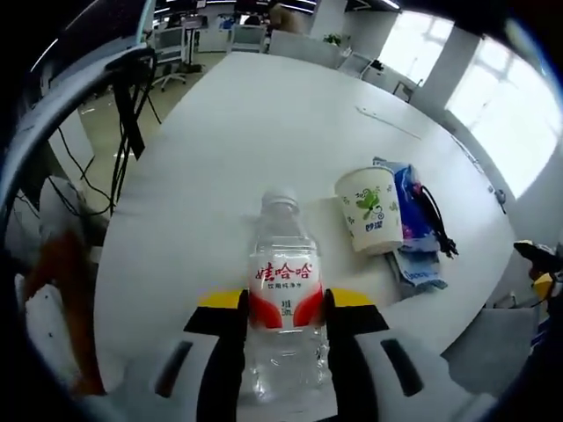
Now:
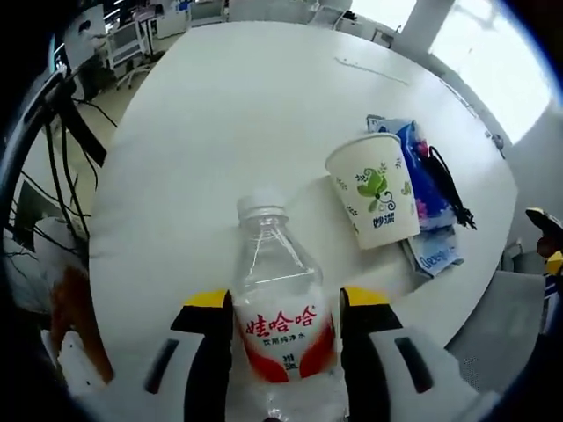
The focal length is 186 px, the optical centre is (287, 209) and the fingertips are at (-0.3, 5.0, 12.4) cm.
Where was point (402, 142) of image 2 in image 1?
[396, 178]
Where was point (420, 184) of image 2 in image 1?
[408, 213]
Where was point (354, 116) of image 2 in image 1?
[364, 157]
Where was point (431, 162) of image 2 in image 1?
[420, 197]
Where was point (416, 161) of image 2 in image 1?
[409, 198]
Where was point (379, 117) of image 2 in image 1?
[382, 159]
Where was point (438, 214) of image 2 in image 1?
[422, 237]
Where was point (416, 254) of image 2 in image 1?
[401, 267]
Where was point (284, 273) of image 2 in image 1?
[292, 239]
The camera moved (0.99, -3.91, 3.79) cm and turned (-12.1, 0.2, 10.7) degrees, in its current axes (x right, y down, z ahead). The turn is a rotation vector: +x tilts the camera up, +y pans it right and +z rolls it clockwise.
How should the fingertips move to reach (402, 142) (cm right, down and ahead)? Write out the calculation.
Same point in image 1: (396, 178)
Lens distortion: too large to triangulate
Depth: about 17.9 cm
Right of the camera: about 13.7 cm
Down from the camera: about -7.9 cm
From the fingertips = (right, down, depth) - fingertips = (13.7, -7.9, 17.9) - (-0.3, 5.0, 12.4) = (14.0, -12.9, 5.5) cm
If I closed now, would that point be between the fingertips? no
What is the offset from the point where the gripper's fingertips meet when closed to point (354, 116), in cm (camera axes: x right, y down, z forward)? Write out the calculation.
Same point in image 1: (364, 157)
Lens distortion: too large to triangulate
Depth: about 23.6 cm
Right of the camera: about 10.0 cm
Down from the camera: about -13.7 cm
From the fingertips = (right, down, depth) - fingertips = (10.0, -13.7, 23.6) - (-0.3, 5.0, 12.4) = (10.3, -18.7, 11.2) cm
If I closed now, would that point be between the fingertips? no
